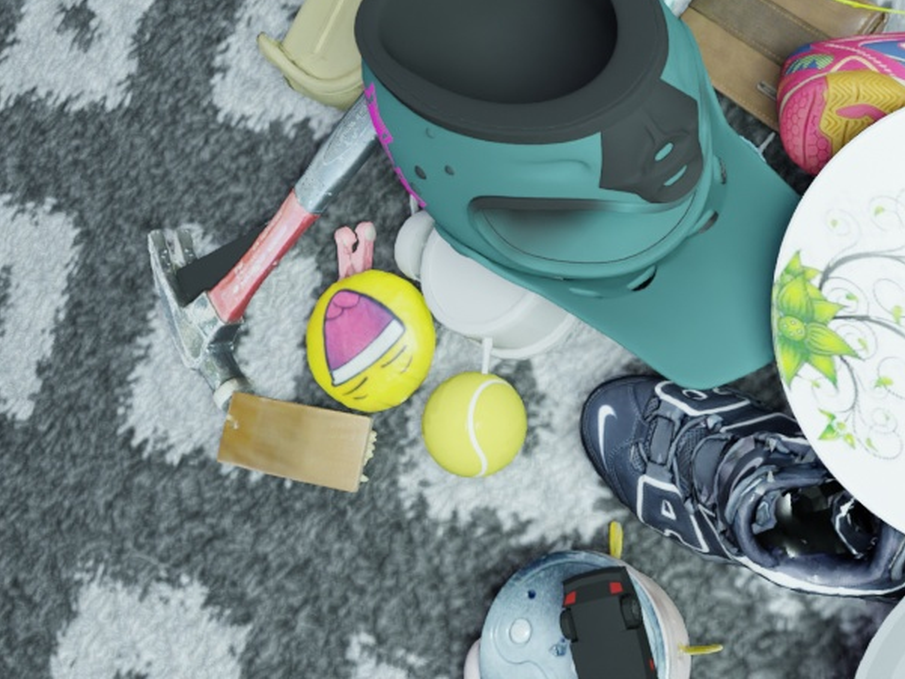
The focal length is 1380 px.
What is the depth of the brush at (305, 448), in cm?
92.8
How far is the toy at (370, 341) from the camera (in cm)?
92.0
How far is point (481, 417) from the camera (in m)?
0.826
